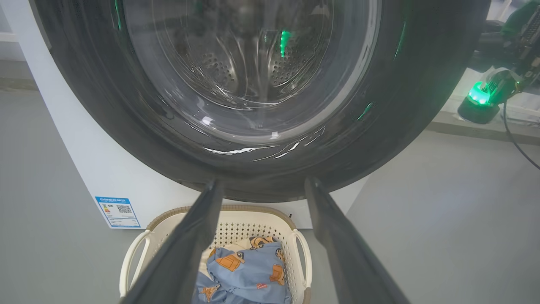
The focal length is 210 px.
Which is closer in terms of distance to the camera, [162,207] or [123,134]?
[123,134]

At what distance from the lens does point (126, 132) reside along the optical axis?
0.974 feet

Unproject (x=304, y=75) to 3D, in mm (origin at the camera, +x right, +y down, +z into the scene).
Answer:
(57, -128, 343)

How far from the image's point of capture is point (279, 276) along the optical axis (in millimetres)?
383

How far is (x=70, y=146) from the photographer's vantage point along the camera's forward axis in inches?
12.90

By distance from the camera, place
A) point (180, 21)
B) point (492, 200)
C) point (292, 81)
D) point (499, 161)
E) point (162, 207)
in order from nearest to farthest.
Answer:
point (180, 21), point (292, 81), point (162, 207), point (492, 200), point (499, 161)

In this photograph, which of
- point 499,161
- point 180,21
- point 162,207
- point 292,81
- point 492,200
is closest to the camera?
point 180,21

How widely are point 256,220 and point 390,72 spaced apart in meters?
0.364

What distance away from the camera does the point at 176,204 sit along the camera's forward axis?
1.425ft

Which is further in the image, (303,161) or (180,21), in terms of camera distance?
(303,161)

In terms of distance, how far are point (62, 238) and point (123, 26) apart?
50.2 centimetres

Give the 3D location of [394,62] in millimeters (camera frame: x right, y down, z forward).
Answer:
(163, -117, 266)

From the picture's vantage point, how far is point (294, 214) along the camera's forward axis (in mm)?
506

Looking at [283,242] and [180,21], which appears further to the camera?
[283,242]

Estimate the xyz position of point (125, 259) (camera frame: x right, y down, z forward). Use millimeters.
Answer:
(-216, 161, 307)

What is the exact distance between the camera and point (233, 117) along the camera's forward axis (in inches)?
14.18

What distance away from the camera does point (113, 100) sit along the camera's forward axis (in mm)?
268

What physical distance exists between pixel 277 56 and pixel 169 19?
0.530 feet

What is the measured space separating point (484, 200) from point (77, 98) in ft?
4.085

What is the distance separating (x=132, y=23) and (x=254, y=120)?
213 mm

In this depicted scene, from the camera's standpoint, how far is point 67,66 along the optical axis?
23.2 cm

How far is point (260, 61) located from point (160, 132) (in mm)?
191

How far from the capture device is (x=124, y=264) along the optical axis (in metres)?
0.300
